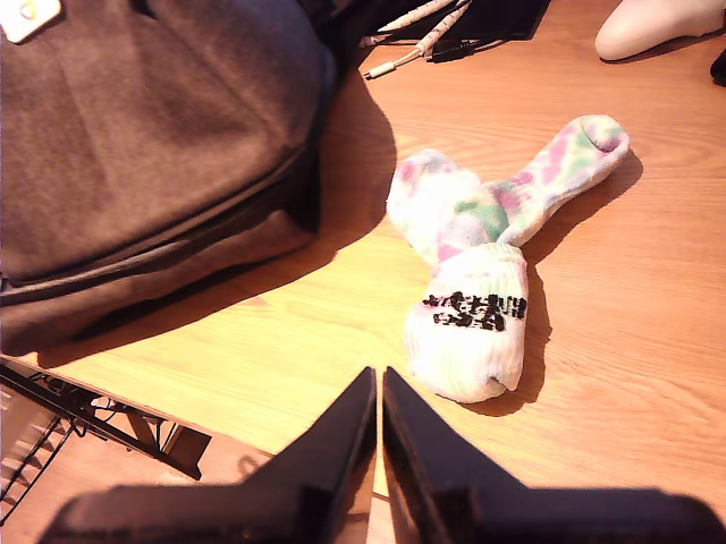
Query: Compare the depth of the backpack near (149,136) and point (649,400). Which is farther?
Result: the backpack near (149,136)
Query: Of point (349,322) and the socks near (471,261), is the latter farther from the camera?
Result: no
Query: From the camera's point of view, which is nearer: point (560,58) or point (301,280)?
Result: point (301,280)
